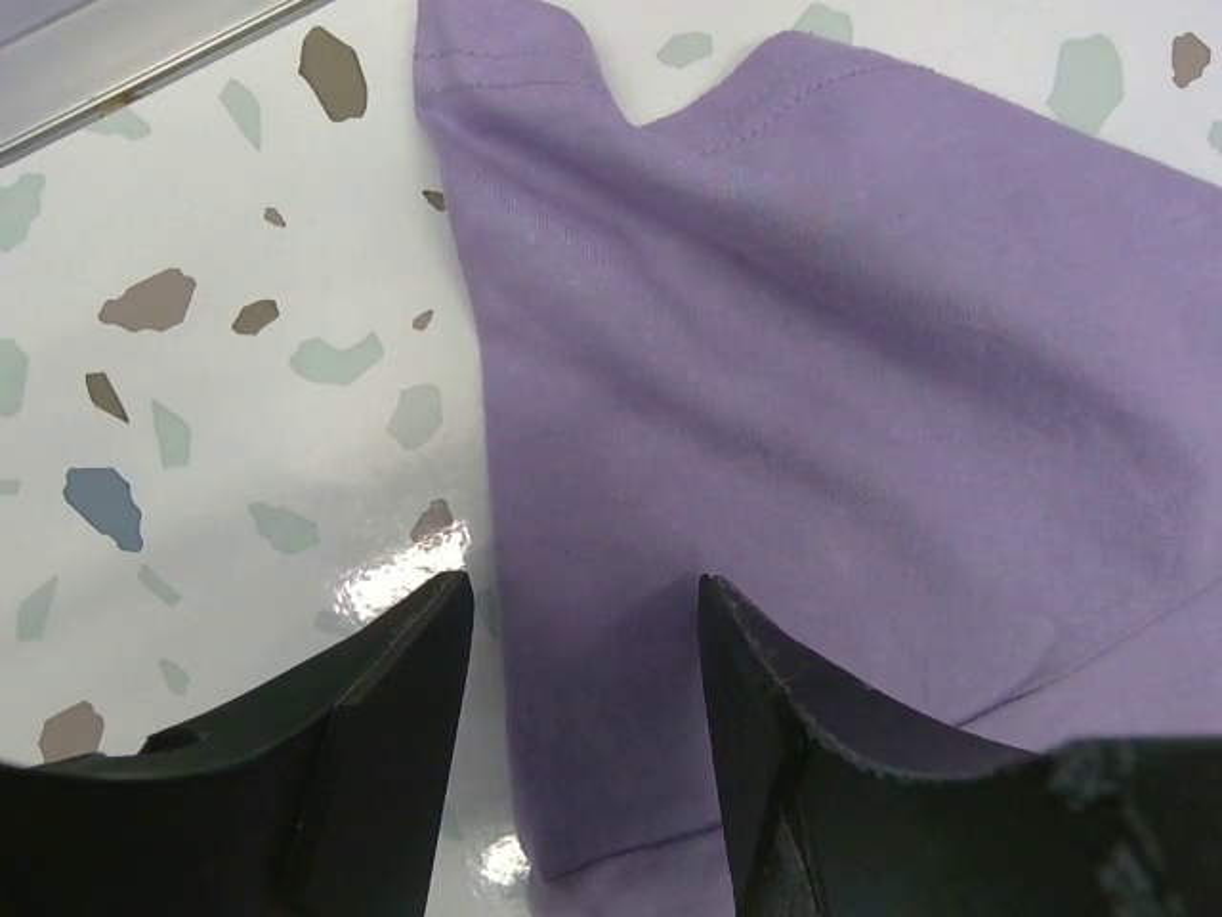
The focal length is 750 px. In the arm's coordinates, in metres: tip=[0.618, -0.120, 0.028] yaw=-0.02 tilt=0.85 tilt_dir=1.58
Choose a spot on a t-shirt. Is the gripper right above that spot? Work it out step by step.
T-shirt: at (821, 346)
Where the gripper would land: (585, 580)
Error right in the image ~ 0.050 m
Error up in the image ~ 0.050 m
Image right, in the arm's axes = (cos(yaw), sin(yaw)) = (cos(-0.02), sin(-0.02)) = (1.000, -0.020)
Image up, in the arm's axes = (-sin(yaw), cos(yaw)) = (0.020, 1.000)
Move = error right * image right + error up * image up = 0.050 * (1.000, -0.020) + 0.050 * (0.020, 1.000) = (0.051, 0.049) m
New position = tip + move = (0.618, -0.120) + (0.051, 0.049) = (0.669, -0.071) m
Length of the move = sqrt(0.051**2 + 0.049**2) = 0.071 m
Lined up (within 0.02 m)? 0.071 >= 0.02, so no
